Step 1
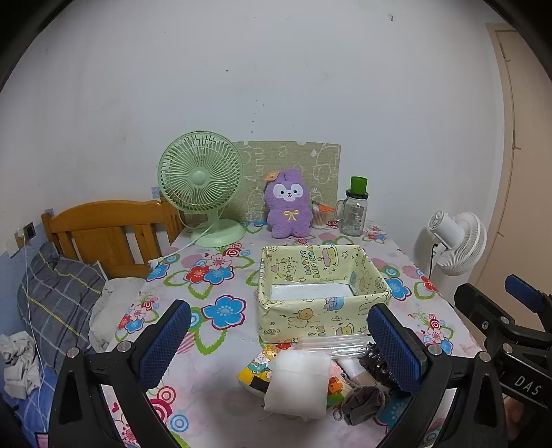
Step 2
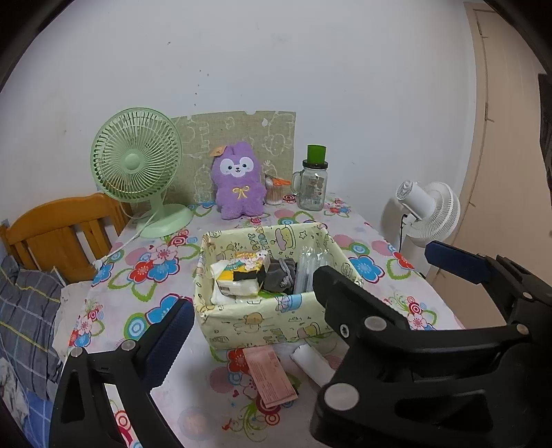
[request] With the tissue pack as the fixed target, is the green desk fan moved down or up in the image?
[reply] down
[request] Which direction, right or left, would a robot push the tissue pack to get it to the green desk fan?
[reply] left
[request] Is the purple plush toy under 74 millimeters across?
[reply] no
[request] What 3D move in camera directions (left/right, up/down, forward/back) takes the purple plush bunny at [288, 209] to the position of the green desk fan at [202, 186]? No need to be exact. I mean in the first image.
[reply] left: 210 millimeters, up: 34 millimeters, back: 154 millimeters
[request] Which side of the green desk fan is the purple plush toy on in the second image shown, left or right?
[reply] right
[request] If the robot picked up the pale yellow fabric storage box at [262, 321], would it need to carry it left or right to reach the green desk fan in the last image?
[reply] left
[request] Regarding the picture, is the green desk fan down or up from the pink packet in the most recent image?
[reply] up
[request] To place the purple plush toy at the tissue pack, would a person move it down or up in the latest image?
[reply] down
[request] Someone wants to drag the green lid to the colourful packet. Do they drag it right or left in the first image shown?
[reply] left
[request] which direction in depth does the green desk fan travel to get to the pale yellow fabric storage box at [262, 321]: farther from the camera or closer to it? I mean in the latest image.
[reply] closer
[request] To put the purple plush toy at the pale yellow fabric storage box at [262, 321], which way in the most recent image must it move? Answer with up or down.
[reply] down
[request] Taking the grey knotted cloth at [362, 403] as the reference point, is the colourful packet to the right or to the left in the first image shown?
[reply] left
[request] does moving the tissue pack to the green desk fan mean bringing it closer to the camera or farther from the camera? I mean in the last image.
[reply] farther
